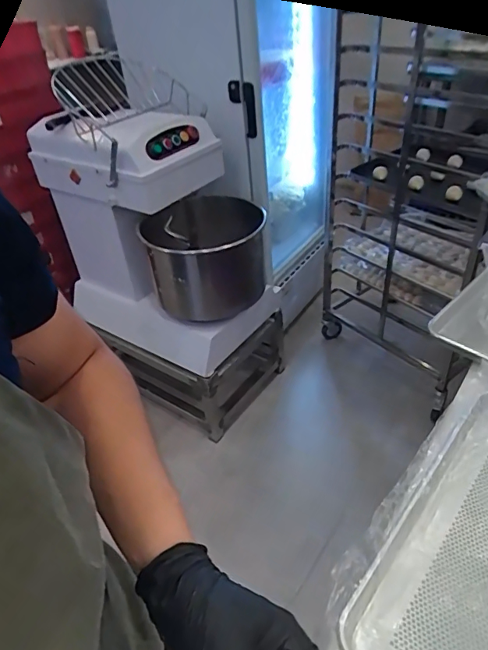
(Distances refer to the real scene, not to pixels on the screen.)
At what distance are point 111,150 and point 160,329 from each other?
0.608 m

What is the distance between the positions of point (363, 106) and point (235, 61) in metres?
0.548

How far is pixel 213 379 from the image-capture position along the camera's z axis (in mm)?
1537

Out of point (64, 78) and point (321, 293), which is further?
point (321, 293)

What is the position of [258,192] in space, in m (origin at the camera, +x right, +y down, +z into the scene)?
(0.050, -0.454, 1.578)

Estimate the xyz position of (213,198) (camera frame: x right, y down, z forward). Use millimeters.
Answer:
(-100, -422, 1532)

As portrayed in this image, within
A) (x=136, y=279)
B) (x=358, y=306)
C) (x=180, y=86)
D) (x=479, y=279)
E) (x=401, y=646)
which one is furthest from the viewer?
(x=358, y=306)

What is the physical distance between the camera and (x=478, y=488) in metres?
0.540

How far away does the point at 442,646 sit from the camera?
1.396 ft

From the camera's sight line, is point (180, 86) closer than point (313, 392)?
Yes

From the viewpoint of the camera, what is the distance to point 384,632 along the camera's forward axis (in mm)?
429

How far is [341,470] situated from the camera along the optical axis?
1653 mm

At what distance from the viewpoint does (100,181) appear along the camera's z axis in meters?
1.350

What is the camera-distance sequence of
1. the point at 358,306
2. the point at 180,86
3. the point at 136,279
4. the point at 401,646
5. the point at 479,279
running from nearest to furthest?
the point at 401,646, the point at 479,279, the point at 180,86, the point at 136,279, the point at 358,306

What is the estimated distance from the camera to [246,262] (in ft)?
4.958

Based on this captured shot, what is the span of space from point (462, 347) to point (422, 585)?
14.17 inches

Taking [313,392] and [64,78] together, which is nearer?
[64,78]

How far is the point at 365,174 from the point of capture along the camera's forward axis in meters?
1.612

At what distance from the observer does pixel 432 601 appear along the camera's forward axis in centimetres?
45.5

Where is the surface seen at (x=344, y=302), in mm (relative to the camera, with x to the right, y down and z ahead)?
(426, -94, 1954)

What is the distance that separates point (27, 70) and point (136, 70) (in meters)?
0.409

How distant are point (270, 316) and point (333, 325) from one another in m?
0.413

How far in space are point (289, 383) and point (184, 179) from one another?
925 millimetres
